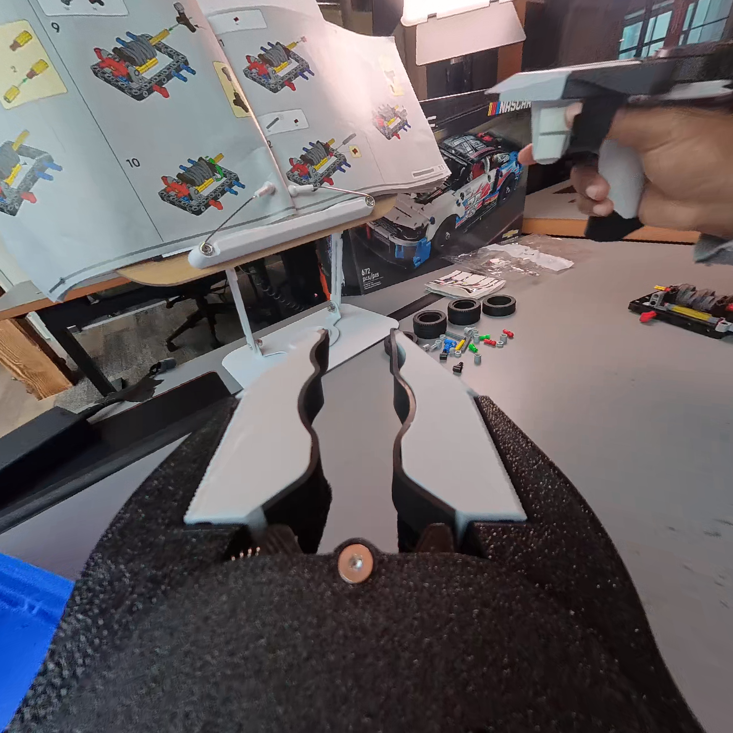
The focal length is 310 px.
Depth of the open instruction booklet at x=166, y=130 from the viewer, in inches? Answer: 10.4
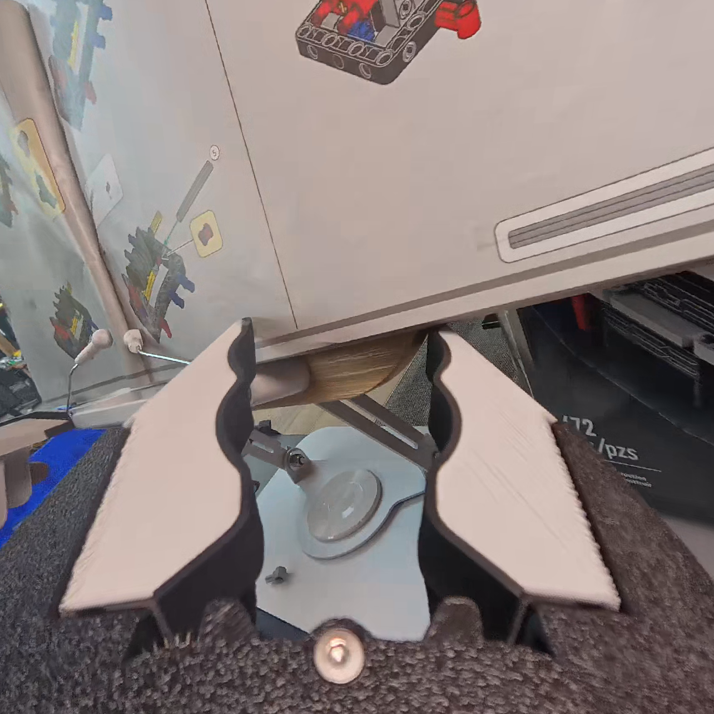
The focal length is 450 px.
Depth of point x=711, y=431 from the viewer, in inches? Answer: 6.4
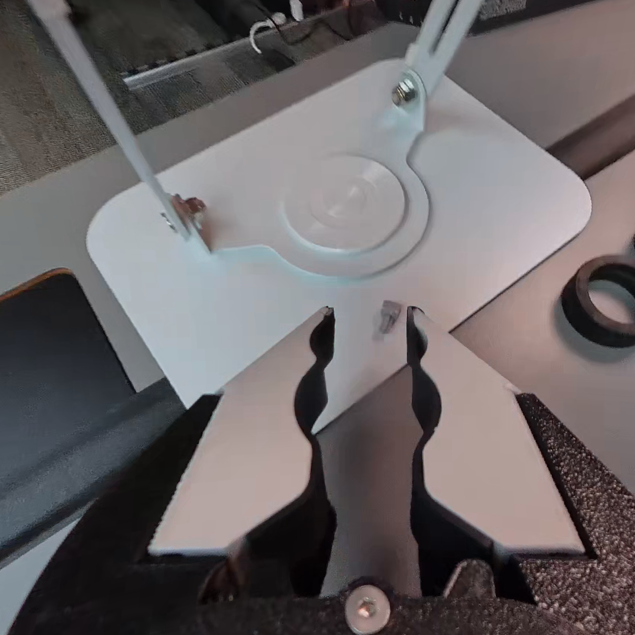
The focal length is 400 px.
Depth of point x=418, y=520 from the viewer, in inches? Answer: 2.9
